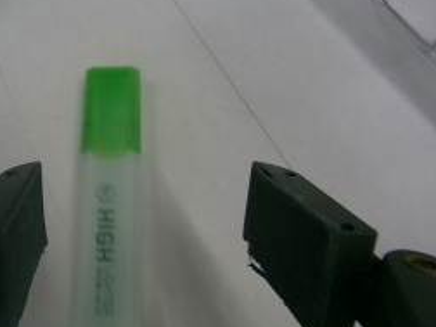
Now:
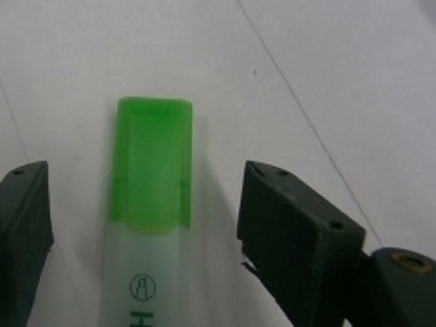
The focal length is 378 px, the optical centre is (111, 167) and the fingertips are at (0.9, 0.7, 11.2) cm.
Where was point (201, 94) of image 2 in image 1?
[148, 65]
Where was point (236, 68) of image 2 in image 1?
[174, 46]
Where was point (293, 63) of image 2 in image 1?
[217, 40]
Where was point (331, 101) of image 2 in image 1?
[246, 65]
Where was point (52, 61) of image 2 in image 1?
[37, 51]
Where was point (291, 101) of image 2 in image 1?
[216, 67]
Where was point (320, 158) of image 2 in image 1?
[245, 111]
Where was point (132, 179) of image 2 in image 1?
[95, 123]
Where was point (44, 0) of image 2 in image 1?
[30, 9]
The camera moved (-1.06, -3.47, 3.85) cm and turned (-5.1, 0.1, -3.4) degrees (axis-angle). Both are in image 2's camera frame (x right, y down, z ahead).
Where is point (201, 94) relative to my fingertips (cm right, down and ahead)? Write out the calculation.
Same point in image 1: (148, 65)
Lens distortion: small
Corrected for the turn = (148, 65) rotated by (5.1, -0.1, 3.4) degrees = (156, 30)
Shift in y = 30 - 94 = -64 px
Pixels from centre = 30 - 167 = -137 px
Depth = (focal length · move down - pixels from centre · move ahead) / shift = (378 · (-3.47) - (-137) · 3.85) / (-64) = (-1311.66 - (-527.45)) / (-64) = -784.21 / (-64) = 12.3 cm
Right of the camera = (x - centre x) · depth / focal length = (201 - 111) · 12.3 / 378 = 2.9 cm
Down from the camera = (y - centre y) · depth / focal length = (94 - 167) · 12.3 / 378 = -2.4 cm
Offset = (right, down, depth) - fingertips = (2.9, -2.4, 12.3) - (0.9, 0.7, 11.2) = (2.0, -3.1, 1.1) cm
Between the fingers? no
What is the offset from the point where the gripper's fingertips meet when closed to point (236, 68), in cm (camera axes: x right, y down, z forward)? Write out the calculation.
Same point in image 1: (174, 46)
Lens distortion: small
Corrected for the turn = (174, 46) rotated by (5.1, -0.1, 3.4) degrees = (184, 12)
Shift in y = 12 - 68 = -56 px
Pixels from centre = 12 - 167 = -155 px
Depth = (focal length · move down - pixels from centre · move ahead) / shift = (378 · (-3.47) - (-155) · 3.85) / (-56) = (-1311.66 - (-596.75)) / (-56) = -714.91 / (-56) = 12.8 cm
Right of the camera = (x - centre x) · depth / focal length = (236 - 111) · 12.8 / 378 = 4.2 cm
Down from the camera = (y - centre y) · depth / focal length = (68 - 167) · 12.8 / 378 = -3.4 cm
Offset = (right, down, depth) - fingertips = (4.2, -3.4, 12.8) - (0.9, 0.7, 11.2) = (3.3, -4.1, 1.6) cm
Between the fingers? no
